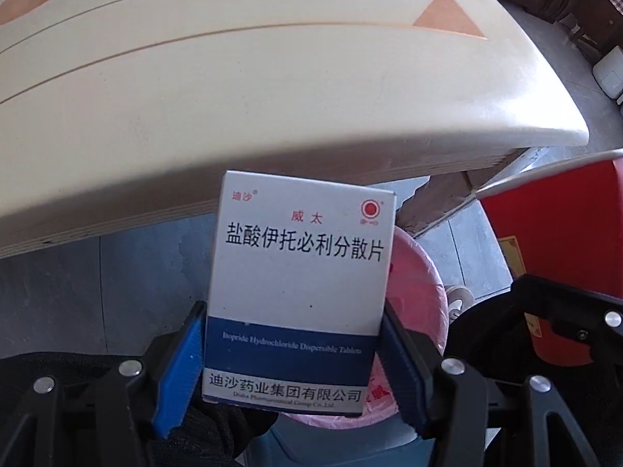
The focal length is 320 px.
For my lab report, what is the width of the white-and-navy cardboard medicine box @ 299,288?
About 2.3 inches

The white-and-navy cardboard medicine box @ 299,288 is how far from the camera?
About 4.1 inches

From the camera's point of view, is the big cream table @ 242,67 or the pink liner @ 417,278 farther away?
The pink liner

